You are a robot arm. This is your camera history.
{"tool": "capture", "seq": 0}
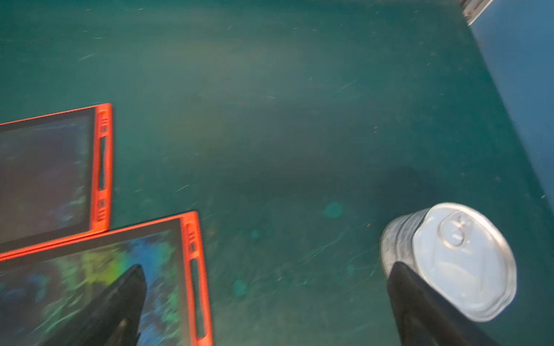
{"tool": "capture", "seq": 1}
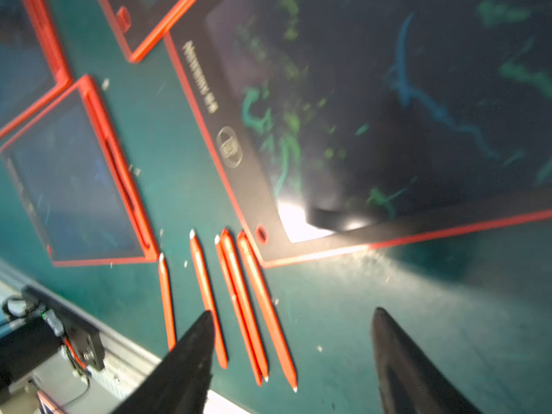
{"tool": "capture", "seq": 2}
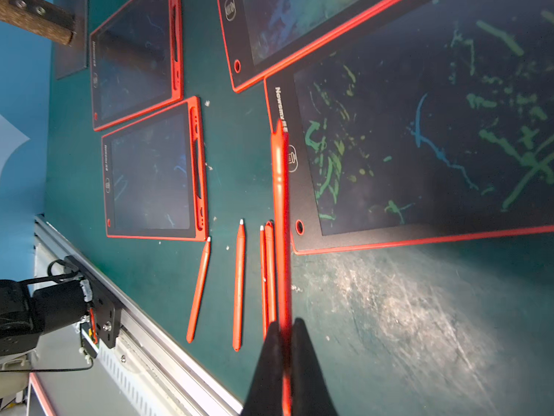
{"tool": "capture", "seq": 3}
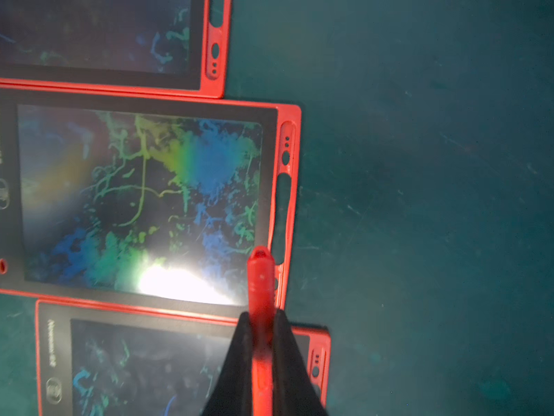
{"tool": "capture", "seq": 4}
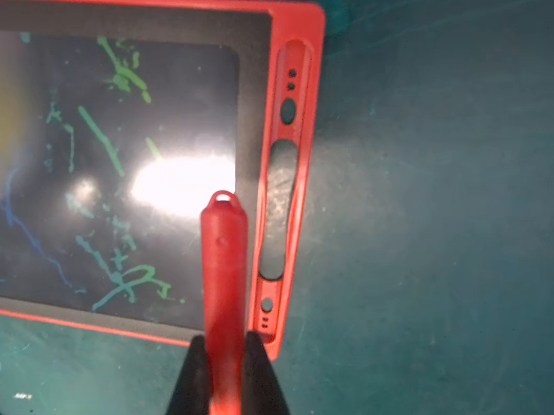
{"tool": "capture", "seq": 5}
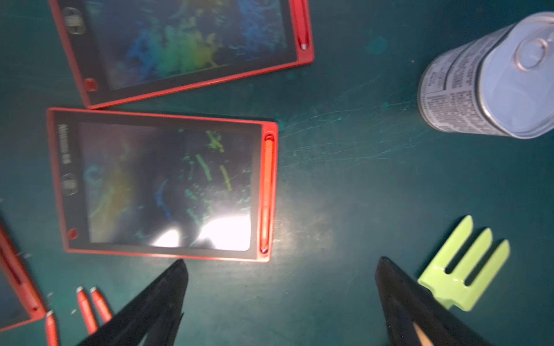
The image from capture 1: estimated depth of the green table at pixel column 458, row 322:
4.3 inches.
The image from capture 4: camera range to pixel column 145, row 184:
5.1 inches.
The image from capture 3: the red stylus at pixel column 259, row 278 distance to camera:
3.3 inches.
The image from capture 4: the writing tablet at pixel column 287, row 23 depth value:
3.9 inches.
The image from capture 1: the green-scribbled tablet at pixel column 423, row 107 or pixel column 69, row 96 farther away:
Pixel column 69, row 96.
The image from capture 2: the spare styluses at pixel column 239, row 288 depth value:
9.5 inches.
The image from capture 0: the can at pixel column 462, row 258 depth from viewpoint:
8.5 inches.
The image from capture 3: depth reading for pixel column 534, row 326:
7.0 inches.
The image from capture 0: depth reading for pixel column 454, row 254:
8.5 inches.
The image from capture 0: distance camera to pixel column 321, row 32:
14.0 inches.
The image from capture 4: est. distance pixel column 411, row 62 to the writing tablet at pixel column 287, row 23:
1.5 inches.
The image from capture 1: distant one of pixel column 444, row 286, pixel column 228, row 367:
Pixel column 228, row 367.
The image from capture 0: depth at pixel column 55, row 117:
11.1 inches.
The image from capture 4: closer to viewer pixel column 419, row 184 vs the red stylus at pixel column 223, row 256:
The red stylus at pixel column 223, row 256.
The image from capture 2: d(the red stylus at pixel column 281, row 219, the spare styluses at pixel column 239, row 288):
7.0 inches.
